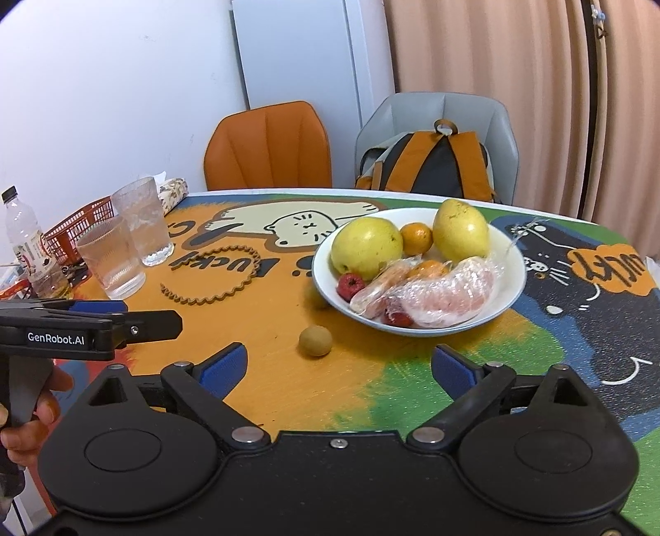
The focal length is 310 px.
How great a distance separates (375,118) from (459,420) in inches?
35.78

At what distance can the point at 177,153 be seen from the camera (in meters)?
0.912

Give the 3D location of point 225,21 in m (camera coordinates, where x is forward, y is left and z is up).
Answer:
(0.894, 0.472, 1.043)

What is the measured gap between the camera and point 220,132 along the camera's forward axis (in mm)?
1031

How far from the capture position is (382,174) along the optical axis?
73.9 centimetres

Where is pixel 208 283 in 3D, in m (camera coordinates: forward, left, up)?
(0.361, 0.163, -0.015)

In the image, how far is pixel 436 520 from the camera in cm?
3.4

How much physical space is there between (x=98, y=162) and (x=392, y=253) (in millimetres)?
875

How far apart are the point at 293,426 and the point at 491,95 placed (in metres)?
1.505

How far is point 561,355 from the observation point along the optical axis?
207 millimetres

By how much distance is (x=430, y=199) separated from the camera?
1.591 ft

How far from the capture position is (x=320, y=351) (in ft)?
0.795

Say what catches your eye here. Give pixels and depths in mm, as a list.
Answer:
- white bowl (512, 289): 233 mm
- small brown fruit (316, 341): 241 mm

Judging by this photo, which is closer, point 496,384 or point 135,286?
point 496,384

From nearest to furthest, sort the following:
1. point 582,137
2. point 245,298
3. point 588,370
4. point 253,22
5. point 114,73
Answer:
point 588,370 < point 245,298 < point 114,73 < point 253,22 < point 582,137

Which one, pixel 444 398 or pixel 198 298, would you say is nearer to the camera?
pixel 444 398

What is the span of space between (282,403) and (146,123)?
981 mm

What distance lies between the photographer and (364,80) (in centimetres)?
94.0
